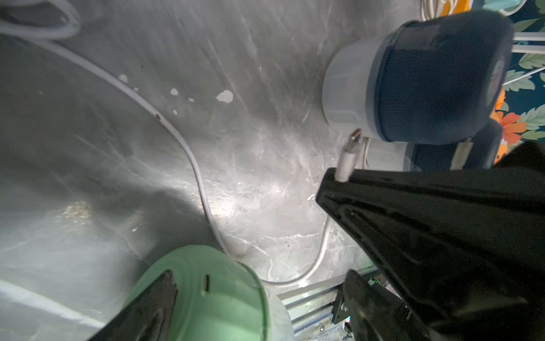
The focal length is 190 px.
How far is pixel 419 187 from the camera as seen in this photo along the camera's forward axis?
7.5 cm

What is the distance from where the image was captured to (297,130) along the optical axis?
0.632 ft

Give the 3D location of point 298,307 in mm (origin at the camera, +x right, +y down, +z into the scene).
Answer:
(50, 177, 266)

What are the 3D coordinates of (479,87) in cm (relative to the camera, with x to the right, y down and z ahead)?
(13.2, -4.8, 11.7)

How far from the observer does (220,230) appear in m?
0.170

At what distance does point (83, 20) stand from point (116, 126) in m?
0.049

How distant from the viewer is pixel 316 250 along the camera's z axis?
264 mm

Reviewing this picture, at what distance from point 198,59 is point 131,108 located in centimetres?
5.2

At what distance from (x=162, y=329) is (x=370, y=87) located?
19.7cm

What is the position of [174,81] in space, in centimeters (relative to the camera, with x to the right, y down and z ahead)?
(-5.8, -5.5, 12.4)

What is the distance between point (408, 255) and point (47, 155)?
185mm

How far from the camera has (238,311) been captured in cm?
9.3

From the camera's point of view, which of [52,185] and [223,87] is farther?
[223,87]

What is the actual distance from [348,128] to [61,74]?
0.214 meters

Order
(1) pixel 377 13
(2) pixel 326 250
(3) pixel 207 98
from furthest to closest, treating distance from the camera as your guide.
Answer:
(2) pixel 326 250 → (1) pixel 377 13 → (3) pixel 207 98

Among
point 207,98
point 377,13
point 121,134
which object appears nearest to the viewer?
point 121,134

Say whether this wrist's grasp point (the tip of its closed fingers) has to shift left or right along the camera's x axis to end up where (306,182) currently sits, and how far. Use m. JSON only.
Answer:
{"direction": "right", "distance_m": 0.049}

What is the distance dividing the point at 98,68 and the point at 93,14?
0.93 inches

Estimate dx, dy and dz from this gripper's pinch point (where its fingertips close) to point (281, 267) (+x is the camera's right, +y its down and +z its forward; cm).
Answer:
(2.1, 5.8, 13.5)

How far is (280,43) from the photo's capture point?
159 millimetres

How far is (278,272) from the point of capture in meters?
0.230

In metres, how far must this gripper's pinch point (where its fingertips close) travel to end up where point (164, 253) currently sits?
0.093

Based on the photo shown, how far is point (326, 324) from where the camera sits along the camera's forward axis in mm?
322

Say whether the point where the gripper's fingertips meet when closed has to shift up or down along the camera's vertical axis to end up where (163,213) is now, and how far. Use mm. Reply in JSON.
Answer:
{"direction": "up", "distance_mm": 22}

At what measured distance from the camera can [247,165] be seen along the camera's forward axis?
0.556ft

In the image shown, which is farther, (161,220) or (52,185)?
(161,220)

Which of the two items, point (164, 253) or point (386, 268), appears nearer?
point (386, 268)
